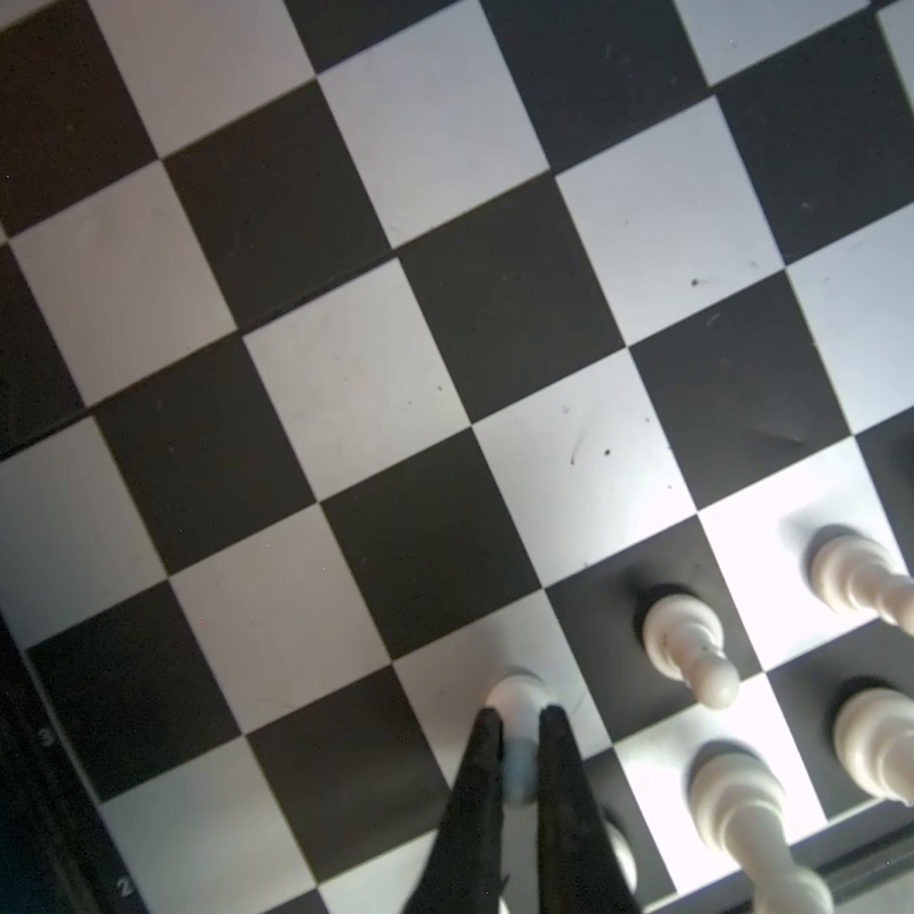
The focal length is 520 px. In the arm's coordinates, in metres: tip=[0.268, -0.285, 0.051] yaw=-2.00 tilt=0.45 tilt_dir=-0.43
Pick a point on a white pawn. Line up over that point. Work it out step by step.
White pawn: pixel (513, 692)
Spot straight below the gripper: (516, 707)
Error right in the image ≈ -0.001 m
Error up in the image ≈ 0.004 m
Image right, in the arm's axes = (cos(yaw), sin(yaw)) = (cos(-2.00), sin(-2.00)) = (-0.416, -0.909)
Image up, in the arm's axes = (-sin(yaw), cos(yaw)) = (0.909, -0.416)
Move = error right * image right + error up * image up = -0.001 * (-0.416, -0.909) + 0.004 * (0.909, -0.416) = (0.004, -0.001) m
New position = tip + move = (0.268, -0.285) + (0.004, -0.001) = (0.272, -0.286) m
Length of the move = sqrt(0.004^2 + (-0.001)^2) = 0.004 m
Already lined up (within 0.02 m)? 0.004 < 0.02, so yes
